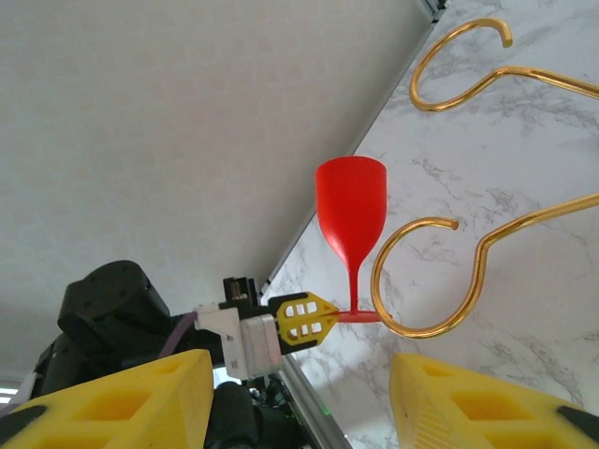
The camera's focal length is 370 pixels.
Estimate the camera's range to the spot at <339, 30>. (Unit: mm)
~678 millimetres
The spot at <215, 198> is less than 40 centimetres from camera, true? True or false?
false
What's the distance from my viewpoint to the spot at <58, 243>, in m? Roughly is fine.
~0.59 metres
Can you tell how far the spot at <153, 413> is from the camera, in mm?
~62 millimetres
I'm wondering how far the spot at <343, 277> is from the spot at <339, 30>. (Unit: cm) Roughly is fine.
~45 centimetres
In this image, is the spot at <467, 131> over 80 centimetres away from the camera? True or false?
false
